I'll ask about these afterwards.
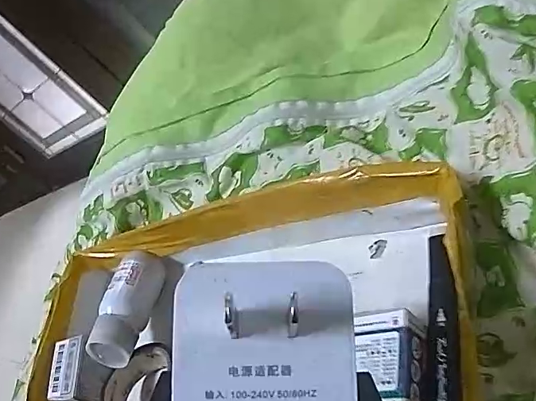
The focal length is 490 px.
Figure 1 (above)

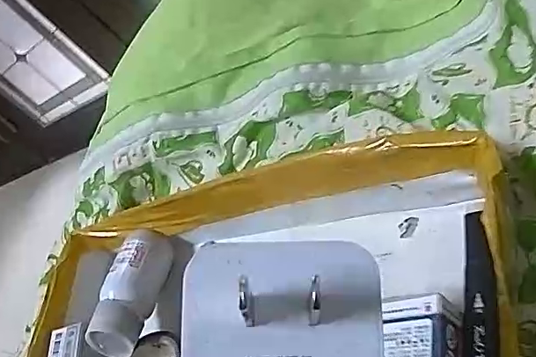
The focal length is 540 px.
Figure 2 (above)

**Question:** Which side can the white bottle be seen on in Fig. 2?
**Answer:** Left

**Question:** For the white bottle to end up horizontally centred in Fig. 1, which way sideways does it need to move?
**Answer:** Right

